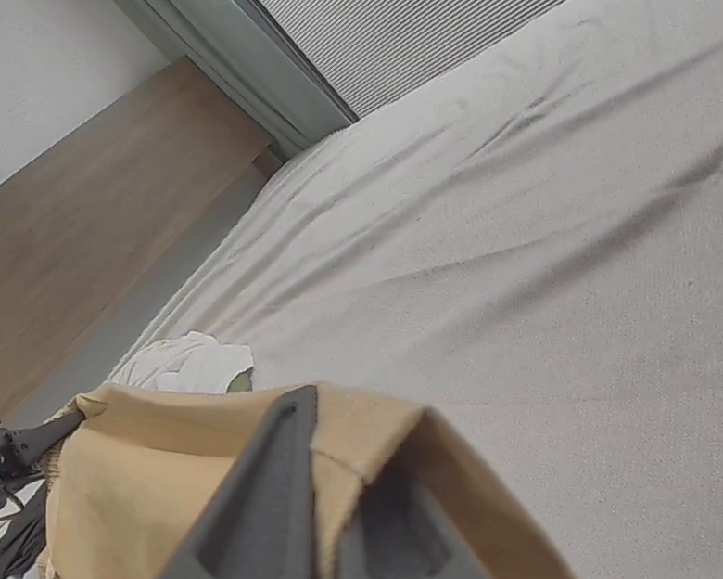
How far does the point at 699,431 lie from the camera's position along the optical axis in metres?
0.205

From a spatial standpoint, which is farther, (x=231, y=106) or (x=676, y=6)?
(x=231, y=106)

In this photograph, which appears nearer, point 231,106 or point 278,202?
point 278,202

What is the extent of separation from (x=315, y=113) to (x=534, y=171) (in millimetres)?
953

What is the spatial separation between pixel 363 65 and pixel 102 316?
93.0cm

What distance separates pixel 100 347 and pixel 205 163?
1.856 ft

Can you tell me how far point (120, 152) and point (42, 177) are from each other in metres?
0.216

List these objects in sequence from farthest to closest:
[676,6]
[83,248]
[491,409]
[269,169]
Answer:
[269,169] → [83,248] → [676,6] → [491,409]

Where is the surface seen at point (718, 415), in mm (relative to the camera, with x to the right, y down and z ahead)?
(164, 67, 202)

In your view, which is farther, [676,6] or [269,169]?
[269,169]

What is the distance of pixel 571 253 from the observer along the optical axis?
34.5cm

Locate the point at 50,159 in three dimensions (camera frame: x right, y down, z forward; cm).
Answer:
(-76.0, -27.9, 100.3)

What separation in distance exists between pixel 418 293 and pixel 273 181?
0.991 m

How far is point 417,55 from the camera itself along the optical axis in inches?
44.27

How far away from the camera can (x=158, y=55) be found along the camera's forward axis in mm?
1309

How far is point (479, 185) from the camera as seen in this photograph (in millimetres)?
515

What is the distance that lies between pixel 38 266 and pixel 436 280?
94.2cm

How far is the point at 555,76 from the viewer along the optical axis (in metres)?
0.566

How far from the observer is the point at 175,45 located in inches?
49.63

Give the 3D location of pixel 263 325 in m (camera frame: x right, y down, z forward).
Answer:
(-0.130, 0.050, 0.653)

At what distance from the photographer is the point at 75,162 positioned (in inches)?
41.03

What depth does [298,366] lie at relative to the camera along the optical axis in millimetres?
514

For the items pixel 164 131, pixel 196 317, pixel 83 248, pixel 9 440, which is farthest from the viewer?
pixel 164 131
